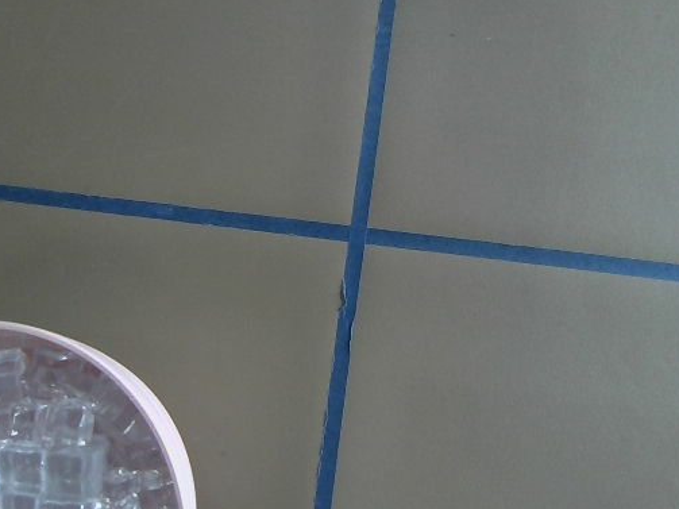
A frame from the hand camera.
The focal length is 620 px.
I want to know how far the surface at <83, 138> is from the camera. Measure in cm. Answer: 40 centimetres
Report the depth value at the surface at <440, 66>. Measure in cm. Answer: 39 centimetres
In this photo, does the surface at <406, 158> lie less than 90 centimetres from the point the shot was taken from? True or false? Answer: true
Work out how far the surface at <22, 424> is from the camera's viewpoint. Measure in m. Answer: 0.34 metres
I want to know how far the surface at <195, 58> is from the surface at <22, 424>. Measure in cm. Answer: 24 centimetres
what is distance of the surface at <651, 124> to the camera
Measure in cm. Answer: 38 centimetres
